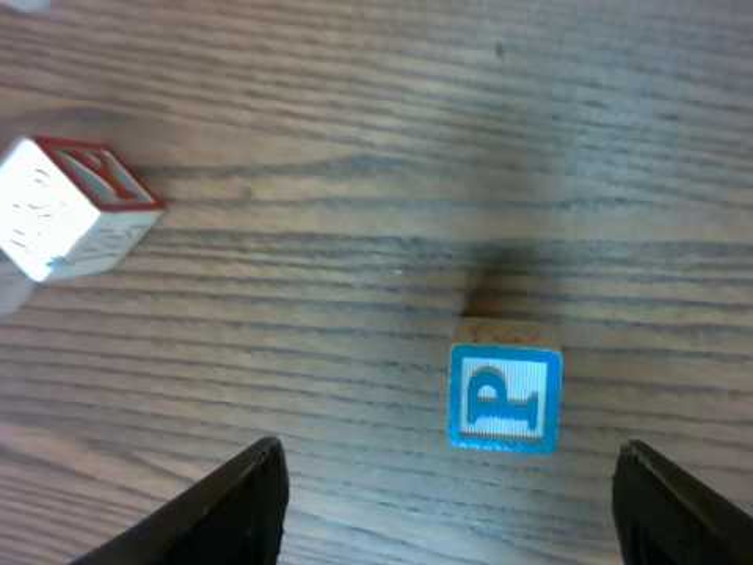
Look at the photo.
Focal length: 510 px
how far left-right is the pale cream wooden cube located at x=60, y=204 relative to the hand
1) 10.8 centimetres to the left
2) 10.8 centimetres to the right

1

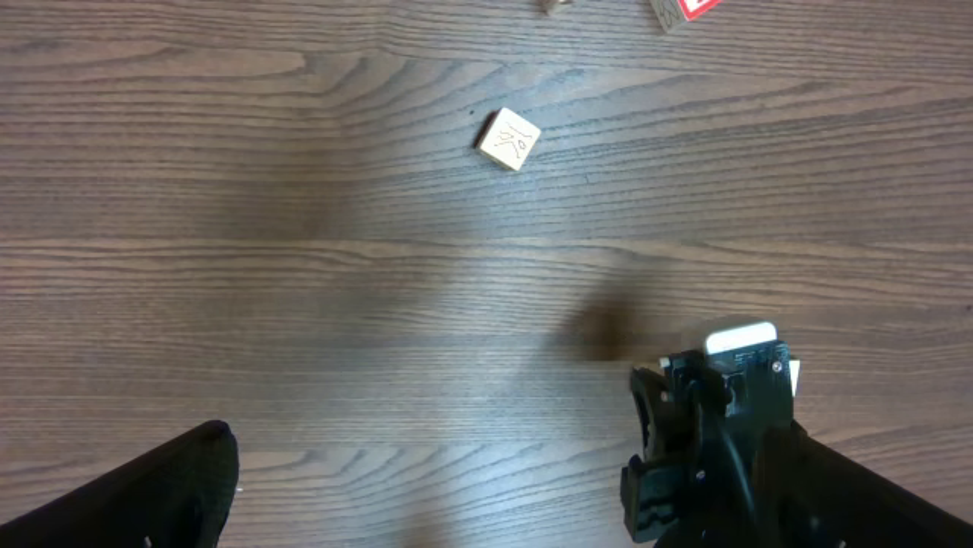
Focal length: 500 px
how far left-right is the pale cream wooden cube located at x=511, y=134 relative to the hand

1.5 centimetres to the right

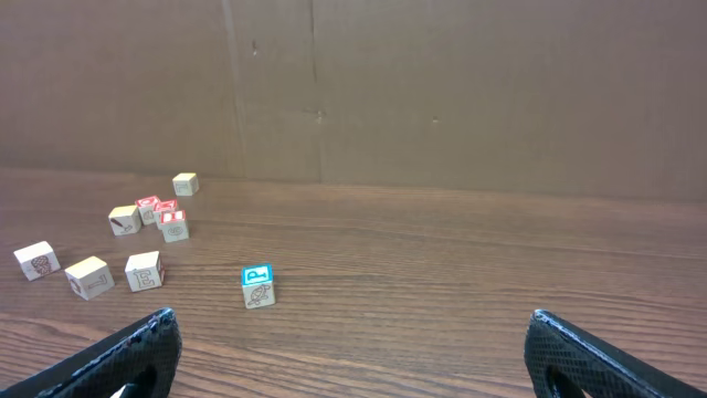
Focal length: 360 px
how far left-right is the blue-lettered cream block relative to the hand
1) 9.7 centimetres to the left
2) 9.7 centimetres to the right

1

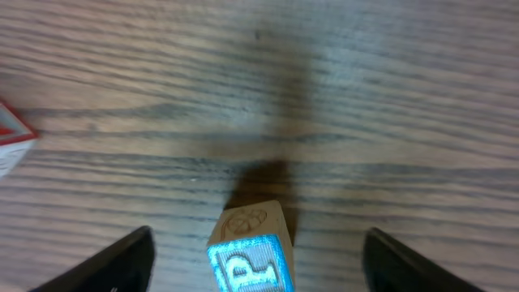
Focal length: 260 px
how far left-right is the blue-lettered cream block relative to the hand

0.3 centimetres to the left

